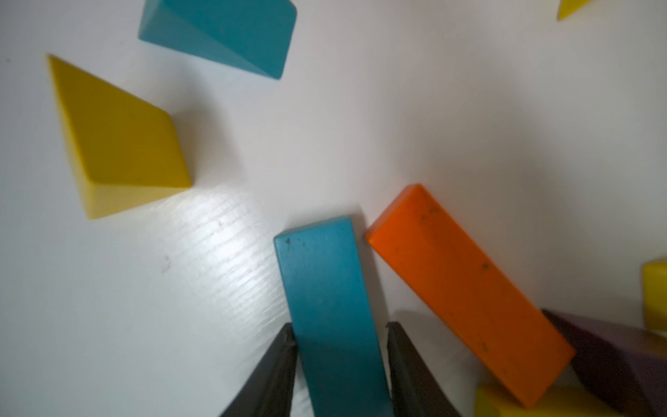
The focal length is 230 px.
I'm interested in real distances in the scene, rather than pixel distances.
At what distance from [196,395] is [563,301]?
168mm

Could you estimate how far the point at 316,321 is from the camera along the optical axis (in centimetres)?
8.8

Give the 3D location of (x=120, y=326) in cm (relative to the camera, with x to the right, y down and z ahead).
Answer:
(-8.6, 4.5, 9.2)

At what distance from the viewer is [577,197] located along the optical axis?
0.360 feet

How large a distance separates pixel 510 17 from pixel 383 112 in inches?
2.86

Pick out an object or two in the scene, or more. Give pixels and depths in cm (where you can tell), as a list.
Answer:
- yellow wedge (119,144)
- teal wedge (224,32): 8.0 cm
- teal bar (324,289): 8.8 cm
- orange bar (466,289): 9.1 cm

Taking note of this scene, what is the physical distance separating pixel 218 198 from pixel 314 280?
50 millimetres

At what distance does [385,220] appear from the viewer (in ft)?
0.294

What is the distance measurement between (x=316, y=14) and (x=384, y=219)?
0.083 m

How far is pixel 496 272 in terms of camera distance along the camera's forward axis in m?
0.092

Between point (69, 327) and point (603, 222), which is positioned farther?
point (603, 222)

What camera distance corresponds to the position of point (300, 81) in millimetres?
97

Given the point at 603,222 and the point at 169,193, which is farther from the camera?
the point at 603,222

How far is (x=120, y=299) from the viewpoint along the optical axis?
0.302 feet

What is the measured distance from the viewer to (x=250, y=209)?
9.7 centimetres

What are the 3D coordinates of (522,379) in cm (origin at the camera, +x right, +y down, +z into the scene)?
(7.3, 6.5, 9.2)

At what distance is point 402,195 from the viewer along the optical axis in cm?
9.5
